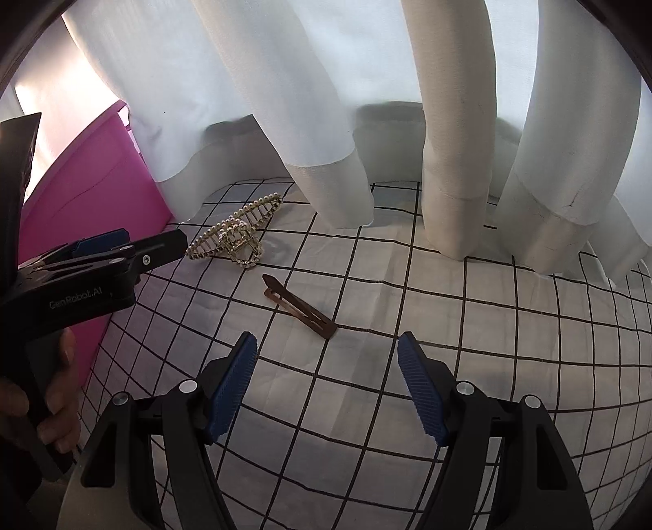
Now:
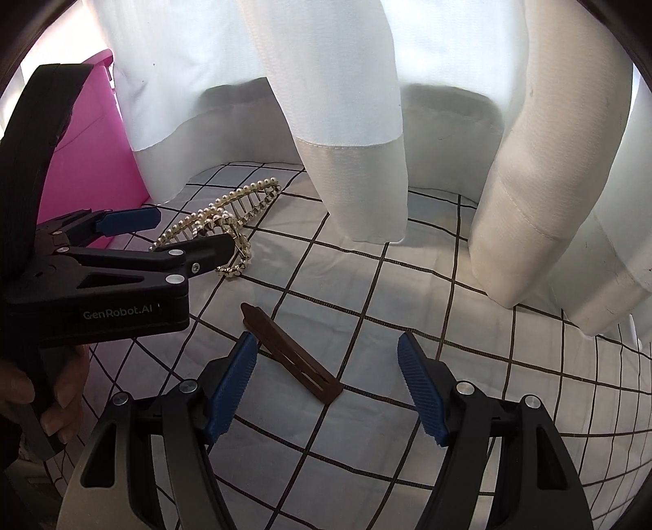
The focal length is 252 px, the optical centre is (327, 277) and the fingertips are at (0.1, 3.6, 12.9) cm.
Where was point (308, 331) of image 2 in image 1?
[310, 292]
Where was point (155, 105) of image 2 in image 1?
[170, 144]
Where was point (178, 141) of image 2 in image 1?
[192, 170]
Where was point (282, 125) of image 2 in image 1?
[272, 150]
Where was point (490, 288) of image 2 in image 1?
[439, 246]
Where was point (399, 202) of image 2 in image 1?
[364, 197]
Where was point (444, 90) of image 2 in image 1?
[388, 105]
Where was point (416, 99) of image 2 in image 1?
[368, 116]
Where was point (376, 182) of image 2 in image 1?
[341, 185]
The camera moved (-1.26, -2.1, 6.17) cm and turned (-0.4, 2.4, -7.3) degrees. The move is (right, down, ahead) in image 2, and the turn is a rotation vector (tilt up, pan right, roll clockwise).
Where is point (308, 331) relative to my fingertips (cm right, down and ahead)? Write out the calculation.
Match in image 1: (310, 292)
Lens distortion: small
Corrected for the turn = (310, 292) rotated by (0.4, -2.4, 7.3) degrees = (298, 287)
Parallax in y = 287 - 331 = -44 px
Pixels from centre = 287 - 277 = 10 px
Depth = (focal length * move down - pixels from centre * move ahead) / parallax = (252 * (-2.1) - 10 * 6.17) / (-44) = (-529.2 - 61.7) / (-44) = -590.9 / (-44) = 13.4 cm
Right of the camera = (x - centre x) * depth / focal length = (308 - 327) * 13.4 / 252 = -1.0 cm
Down from the camera = (y - centre y) * depth / focal length = (331 - 277) * 13.4 / 252 = 2.9 cm
Offset = (right, down, depth) - fingertips = (-1.0, 2.9, 13.4) - (0.1, 3.6, 12.9) = (-1.1, -0.7, 0.5) cm
Is that point where the fingertips would close? maybe
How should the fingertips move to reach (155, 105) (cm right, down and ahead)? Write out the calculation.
Match in image 1: (170, 144)
Lens distortion: too large to triangulate
Estimated depth ~ 13.7 cm
Right of the camera ~ -14.7 cm
Down from the camera ~ -14.7 cm
Offset = (right, down, depth) - fingertips = (-14.7, -14.7, 13.7) - (0.1, 3.6, 12.9) = (-14.8, -18.3, 0.8) cm
Is that point where the fingertips would close? no
